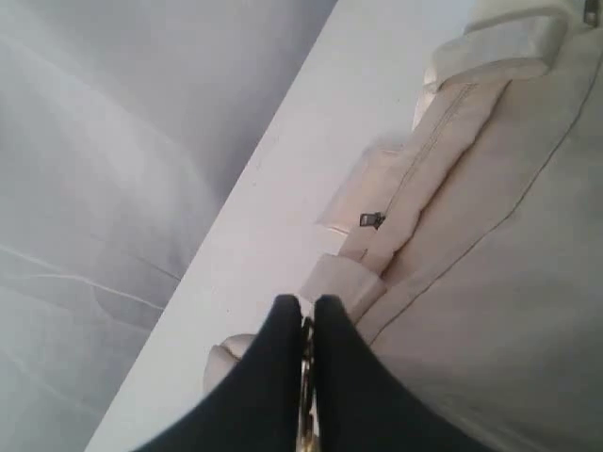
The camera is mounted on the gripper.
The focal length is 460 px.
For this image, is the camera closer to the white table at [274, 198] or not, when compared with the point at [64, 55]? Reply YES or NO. NO
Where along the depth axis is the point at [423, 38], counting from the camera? Looking through the camera, the point at [423, 38] is about 60.4 cm away.
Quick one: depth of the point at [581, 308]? Along the camera's viewing axis, the point at [581, 308] is 23.0 cm out.
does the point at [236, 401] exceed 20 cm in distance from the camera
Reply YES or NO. NO
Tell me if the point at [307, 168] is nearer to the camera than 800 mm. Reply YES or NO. YES
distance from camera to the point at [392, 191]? Measured from the camera, the point at [392, 191] is 42.1 cm away.
